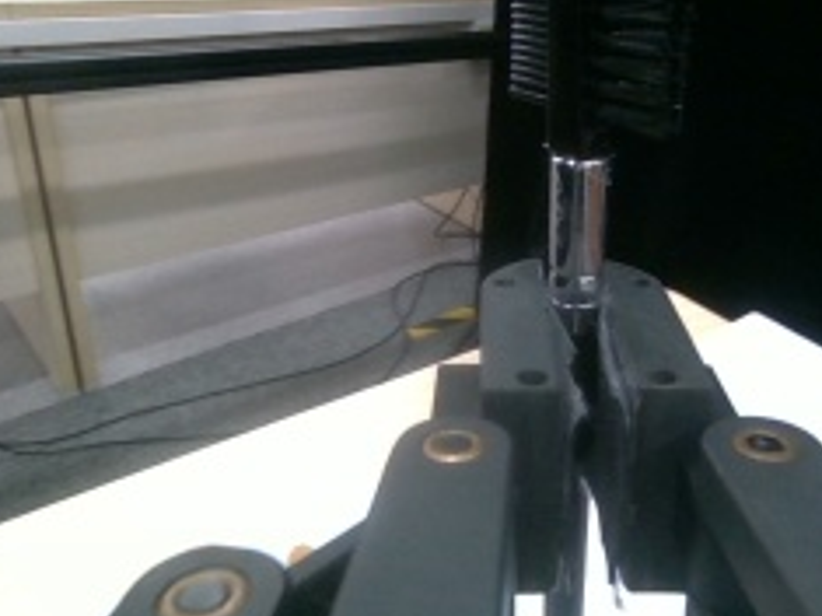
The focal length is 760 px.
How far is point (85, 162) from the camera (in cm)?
128.5
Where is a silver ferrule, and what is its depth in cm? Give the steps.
Pixel: (578, 173)
Edges: (574, 310), (579, 159)
Size in pixels = sqrt((579 - 574)^2 + (310 - 159)^2) = 151 px
True size: about 1.9 cm
Distance = focal length * true size / size in pixels = 760 * 1.9 / 151 = 9.6 cm
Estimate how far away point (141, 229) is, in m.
1.40
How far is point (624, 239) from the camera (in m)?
1.53
